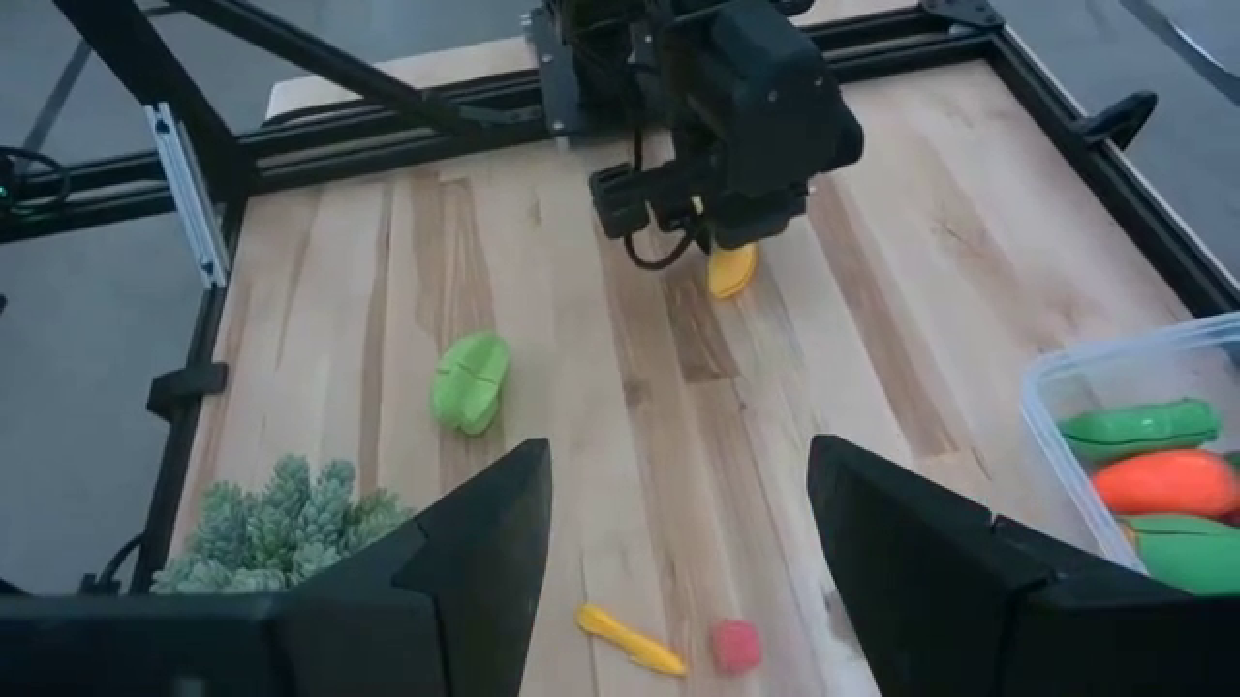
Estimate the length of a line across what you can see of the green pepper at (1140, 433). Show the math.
True size ~ 2.8 cm
Endpoints: (1136, 407), (1144, 452)
Size in the image = sqrt((1144 - 1136)**2 + (452 - 407)**2) = 46 px
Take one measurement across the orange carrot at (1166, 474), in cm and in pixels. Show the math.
True size ~ 3.4 cm
Endpoints: (1166, 452), (1166, 512)
Size in the image = 512 - 452 = 60 px
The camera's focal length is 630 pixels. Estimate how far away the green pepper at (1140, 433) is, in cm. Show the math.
Distance = focal length * true size / size in the image = 630 * 2.8 / 46 = 38.3 cm
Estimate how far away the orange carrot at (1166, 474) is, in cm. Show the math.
Distance = focal length * true size / size in the image = 630 * 3.4 / 60 = 35.7 cm
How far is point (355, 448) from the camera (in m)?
0.45
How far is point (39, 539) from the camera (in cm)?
43.2
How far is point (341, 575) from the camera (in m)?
0.06
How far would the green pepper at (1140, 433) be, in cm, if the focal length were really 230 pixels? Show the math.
Distance = focal length * true size / size in the image = 230 * 2.8 / 46 = 14.0 cm
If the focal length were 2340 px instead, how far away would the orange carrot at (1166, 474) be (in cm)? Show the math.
Distance = focal length * true size / size in the image = 2340 * 3.4 / 60 = 132.6 cm
